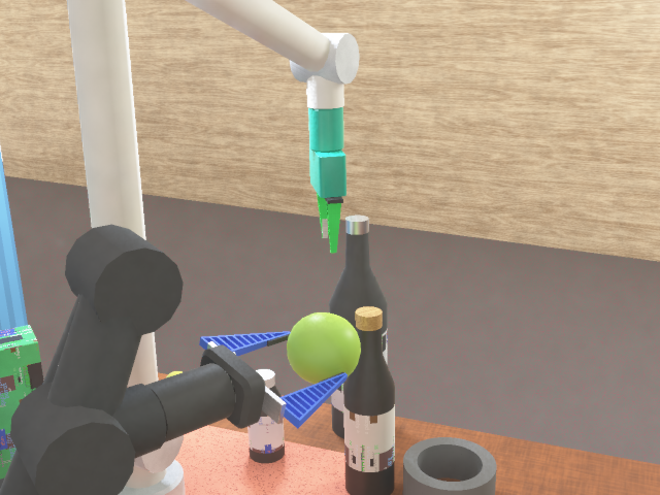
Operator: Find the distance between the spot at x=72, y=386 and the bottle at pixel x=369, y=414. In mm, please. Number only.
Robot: 384
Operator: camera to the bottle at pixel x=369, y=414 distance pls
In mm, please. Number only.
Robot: 895
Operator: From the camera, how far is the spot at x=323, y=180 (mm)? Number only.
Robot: 1158
